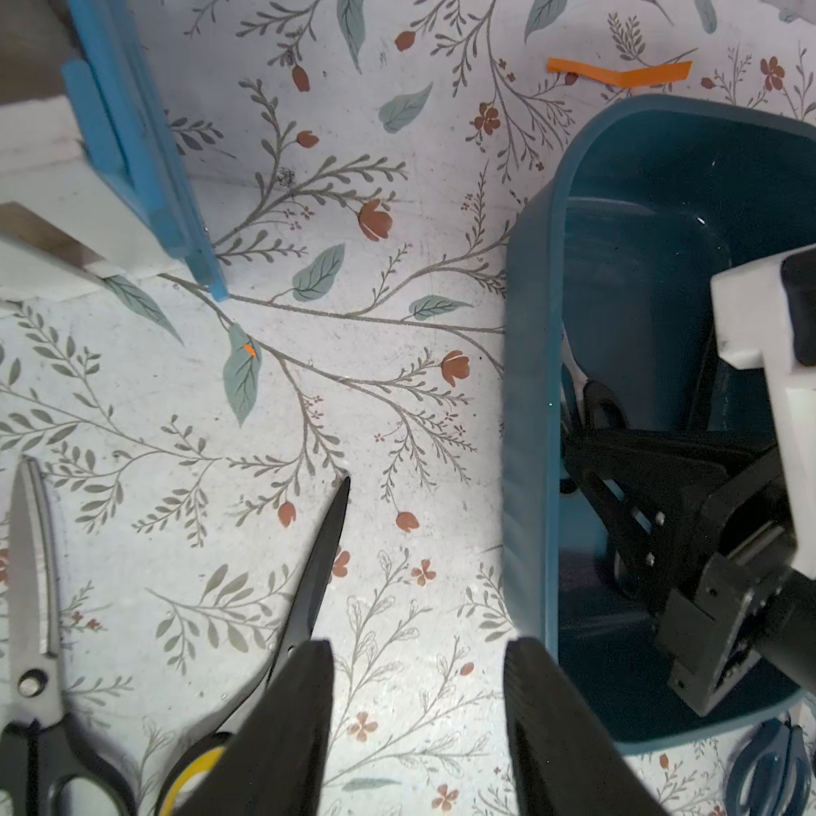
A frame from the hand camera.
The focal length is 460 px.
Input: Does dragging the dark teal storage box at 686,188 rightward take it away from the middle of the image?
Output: yes
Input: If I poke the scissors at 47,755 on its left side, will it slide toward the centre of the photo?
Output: yes
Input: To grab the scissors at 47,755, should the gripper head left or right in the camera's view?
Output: left
